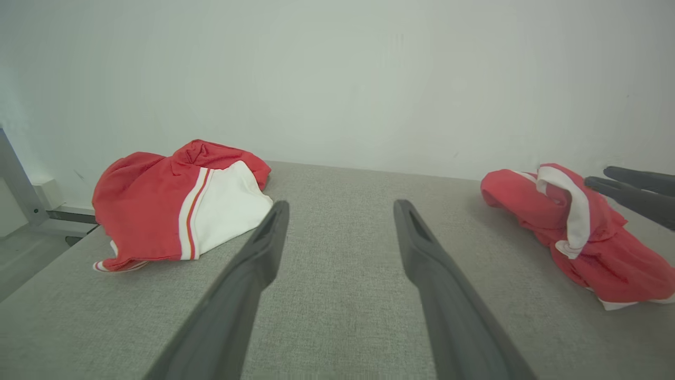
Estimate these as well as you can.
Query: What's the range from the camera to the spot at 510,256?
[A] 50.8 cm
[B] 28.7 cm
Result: [B] 28.7 cm
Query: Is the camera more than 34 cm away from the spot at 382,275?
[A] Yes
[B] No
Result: [B] No
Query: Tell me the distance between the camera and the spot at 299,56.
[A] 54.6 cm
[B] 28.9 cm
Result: [A] 54.6 cm
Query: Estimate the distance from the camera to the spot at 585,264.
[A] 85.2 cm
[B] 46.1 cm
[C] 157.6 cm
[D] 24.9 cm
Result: [D] 24.9 cm
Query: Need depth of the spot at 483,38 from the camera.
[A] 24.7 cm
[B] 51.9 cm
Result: [B] 51.9 cm
